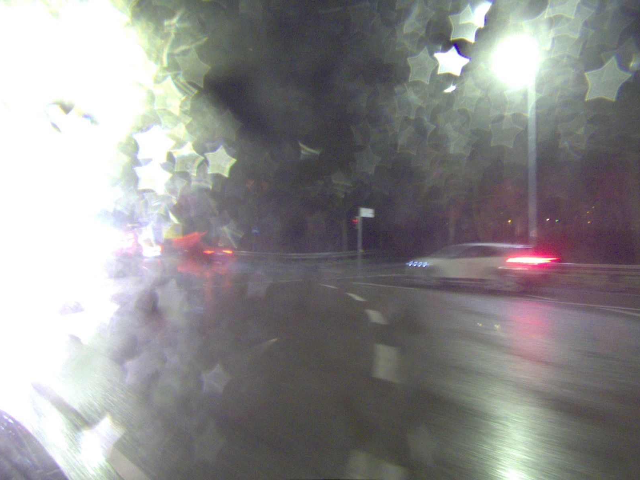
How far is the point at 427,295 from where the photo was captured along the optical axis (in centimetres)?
1088

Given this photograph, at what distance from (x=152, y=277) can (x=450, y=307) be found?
1354cm

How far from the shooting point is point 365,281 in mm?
16986

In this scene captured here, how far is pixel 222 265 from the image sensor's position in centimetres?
2405

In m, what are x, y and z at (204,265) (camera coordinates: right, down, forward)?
(-6.80, 1.45, 23.91)

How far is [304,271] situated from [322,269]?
4.21ft

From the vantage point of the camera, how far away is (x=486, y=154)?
81.9ft

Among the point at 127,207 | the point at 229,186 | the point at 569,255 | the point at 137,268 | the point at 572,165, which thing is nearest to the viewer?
the point at 569,255

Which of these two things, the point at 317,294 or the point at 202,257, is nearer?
the point at 317,294

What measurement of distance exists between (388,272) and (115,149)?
13.5 metres

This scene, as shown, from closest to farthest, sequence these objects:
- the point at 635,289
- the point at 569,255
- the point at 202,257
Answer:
the point at 569,255, the point at 635,289, the point at 202,257

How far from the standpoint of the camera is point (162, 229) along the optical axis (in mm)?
58189

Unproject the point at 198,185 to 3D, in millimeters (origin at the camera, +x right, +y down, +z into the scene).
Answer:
(-12558, -5486, 41978)

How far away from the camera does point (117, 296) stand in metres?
11.2

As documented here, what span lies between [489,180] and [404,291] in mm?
16145

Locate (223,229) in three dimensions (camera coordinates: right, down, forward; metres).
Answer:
(-11.76, -1.22, 49.32)

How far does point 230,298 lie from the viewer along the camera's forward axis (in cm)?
1089

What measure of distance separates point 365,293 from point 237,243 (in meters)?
32.7

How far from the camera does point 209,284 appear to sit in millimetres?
14799

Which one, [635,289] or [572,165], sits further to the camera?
[572,165]

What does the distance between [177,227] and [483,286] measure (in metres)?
53.9

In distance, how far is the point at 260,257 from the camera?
2922 cm
